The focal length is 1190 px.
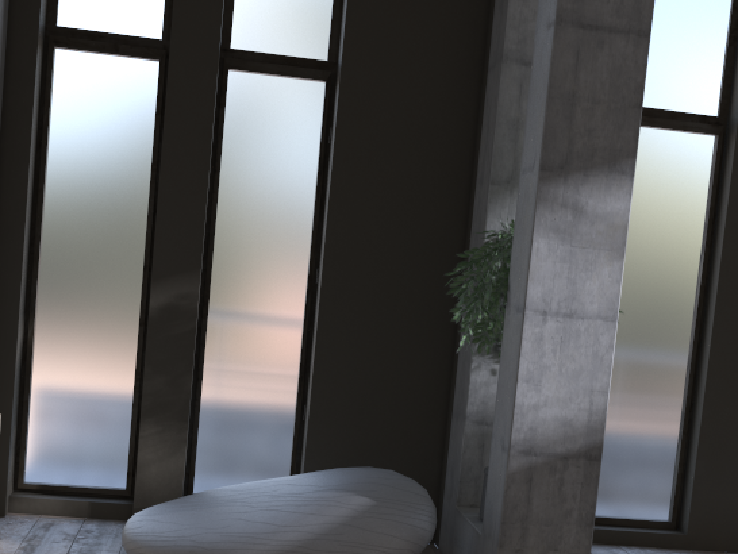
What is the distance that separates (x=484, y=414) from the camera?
7151 mm

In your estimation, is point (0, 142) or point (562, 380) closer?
point (562, 380)

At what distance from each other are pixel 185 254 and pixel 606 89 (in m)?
2.85

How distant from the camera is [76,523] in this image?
24.1ft

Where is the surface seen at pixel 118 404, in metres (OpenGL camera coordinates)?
(-1.63, -0.84, -7.74)

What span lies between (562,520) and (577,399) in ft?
2.10

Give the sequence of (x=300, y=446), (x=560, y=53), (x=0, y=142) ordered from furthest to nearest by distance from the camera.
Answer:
(x=300, y=446) → (x=0, y=142) → (x=560, y=53)

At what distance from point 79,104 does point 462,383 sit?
118 inches

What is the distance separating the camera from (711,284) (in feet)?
27.3

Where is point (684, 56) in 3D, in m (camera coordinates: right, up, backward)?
(2.20, 1.53, -8.36)

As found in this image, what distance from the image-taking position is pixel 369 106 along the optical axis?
24.9 feet

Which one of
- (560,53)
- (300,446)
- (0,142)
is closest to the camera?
(560,53)

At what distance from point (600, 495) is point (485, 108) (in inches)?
114

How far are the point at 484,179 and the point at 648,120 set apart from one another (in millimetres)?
1641

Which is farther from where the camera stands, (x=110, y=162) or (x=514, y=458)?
(x=110, y=162)

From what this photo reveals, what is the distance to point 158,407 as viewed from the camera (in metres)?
7.45

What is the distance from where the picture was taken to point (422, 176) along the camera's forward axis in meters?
7.63

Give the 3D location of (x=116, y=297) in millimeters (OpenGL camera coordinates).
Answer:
(-1623, -143, -7728)

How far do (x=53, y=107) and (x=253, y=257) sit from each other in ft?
5.09

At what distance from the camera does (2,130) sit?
731 cm

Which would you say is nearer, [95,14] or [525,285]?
[525,285]

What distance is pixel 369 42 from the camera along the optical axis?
758cm

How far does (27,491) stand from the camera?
764 cm
